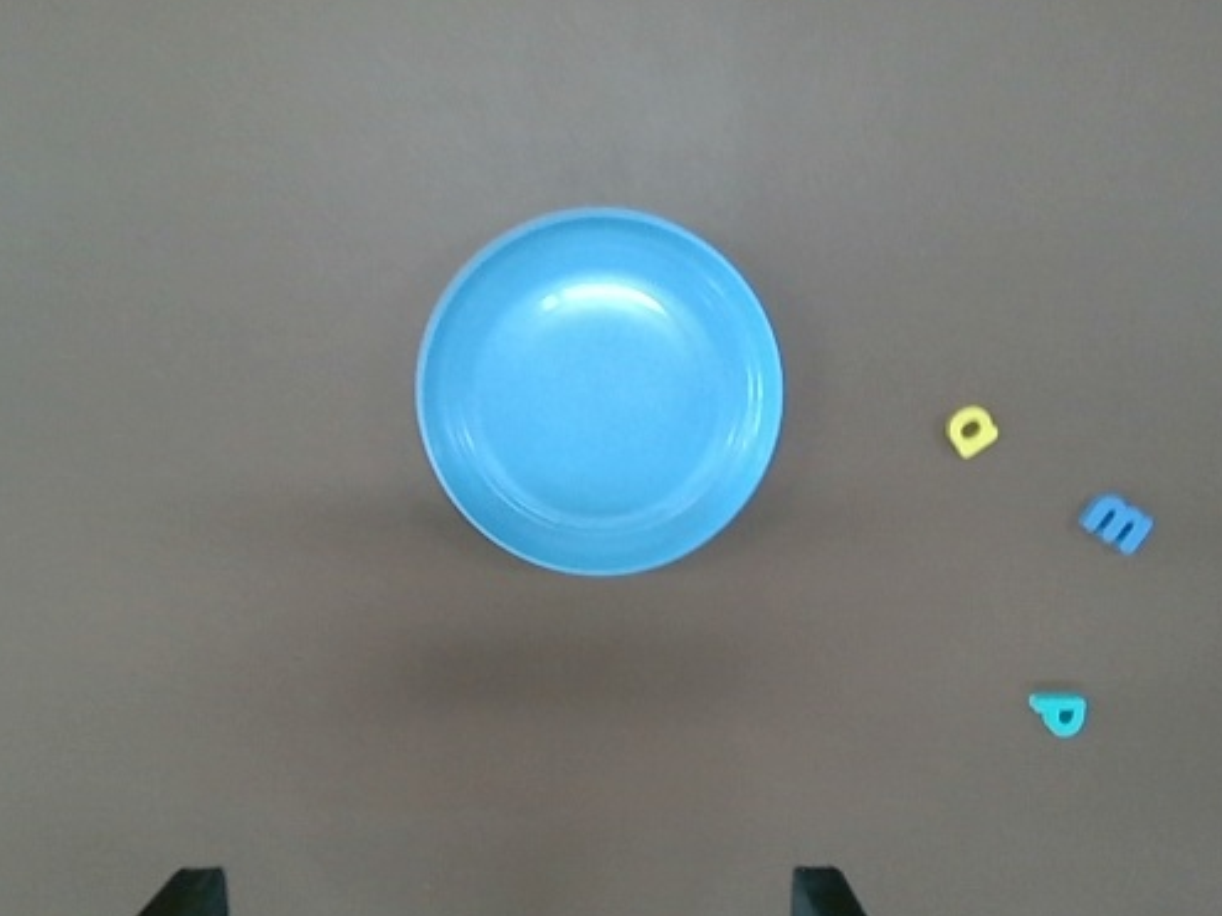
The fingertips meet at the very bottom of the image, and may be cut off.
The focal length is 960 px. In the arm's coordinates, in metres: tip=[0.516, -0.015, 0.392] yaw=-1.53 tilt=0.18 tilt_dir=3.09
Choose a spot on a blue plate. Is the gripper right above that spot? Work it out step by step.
Blue plate: at (601, 381)
Where the gripper would land: (566, 450)
Gap right in the image ≈ 0.020 m
Gap up in the image ≈ 0.038 m
Image right, in the arm's axes = (cos(yaw), sin(yaw)) = (cos(-1.53), sin(-1.53)) = (0.041, -0.999)
Image up, in the arm's axes = (-sin(yaw), cos(yaw)) = (0.999, 0.041)
Move = gap right × image right + gap up × image up = 0.020 × (0.041, -0.999) + 0.038 × (0.999, 0.041) = (0.039, -0.018) m
New position = tip + move = (0.516, -0.015) + (0.039, -0.018) = (0.555, -0.033) m
Length of the move = √(0.039² + (-0.018)²) = 0.043 m
Lined up (within 0.02 m)? 0.043 ≥ 0.02, so no
